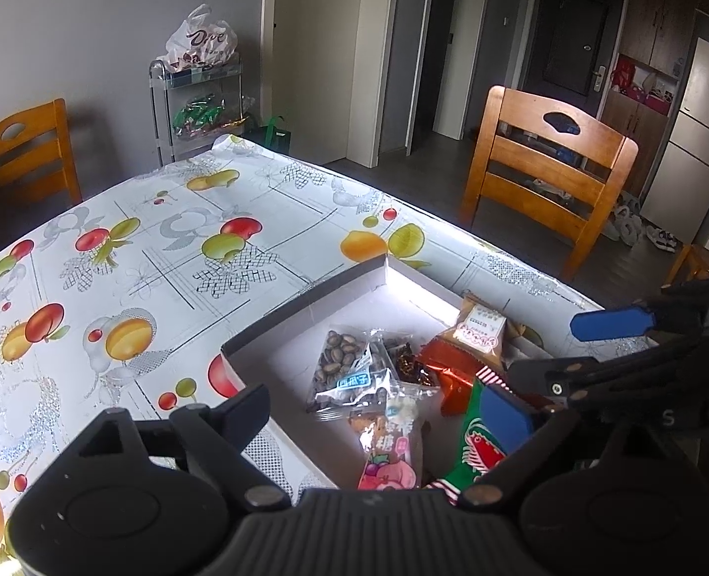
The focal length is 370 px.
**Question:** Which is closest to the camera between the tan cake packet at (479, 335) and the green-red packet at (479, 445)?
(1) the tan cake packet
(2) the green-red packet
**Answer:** 2

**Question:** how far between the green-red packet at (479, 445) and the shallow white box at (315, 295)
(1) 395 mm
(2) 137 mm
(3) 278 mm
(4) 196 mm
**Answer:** 4

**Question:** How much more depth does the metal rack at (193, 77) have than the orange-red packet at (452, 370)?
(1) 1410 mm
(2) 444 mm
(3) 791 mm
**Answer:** 3

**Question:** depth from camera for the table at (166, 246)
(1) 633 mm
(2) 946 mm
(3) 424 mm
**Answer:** 3

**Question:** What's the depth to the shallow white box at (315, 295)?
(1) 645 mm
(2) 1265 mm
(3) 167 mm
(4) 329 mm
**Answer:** 4

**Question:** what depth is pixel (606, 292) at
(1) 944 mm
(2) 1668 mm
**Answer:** 2

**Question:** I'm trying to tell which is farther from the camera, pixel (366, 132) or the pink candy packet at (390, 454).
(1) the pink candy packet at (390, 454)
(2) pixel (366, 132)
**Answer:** 2

